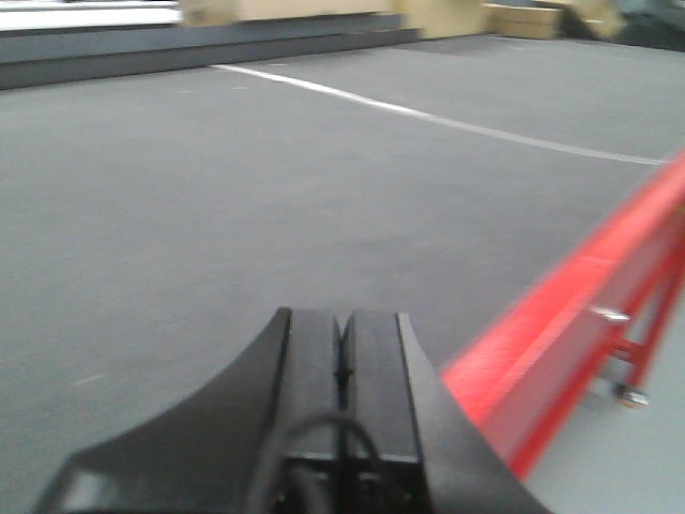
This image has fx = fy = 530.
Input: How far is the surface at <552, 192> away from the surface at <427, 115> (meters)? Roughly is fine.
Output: About 0.32 meters apart.
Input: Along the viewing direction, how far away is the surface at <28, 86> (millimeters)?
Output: Close to 935 millimeters.
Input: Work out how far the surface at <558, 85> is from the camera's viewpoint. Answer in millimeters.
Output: Around 1060 millimeters.
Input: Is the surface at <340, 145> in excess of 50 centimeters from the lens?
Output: Yep.
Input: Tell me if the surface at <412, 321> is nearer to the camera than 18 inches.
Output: Yep.
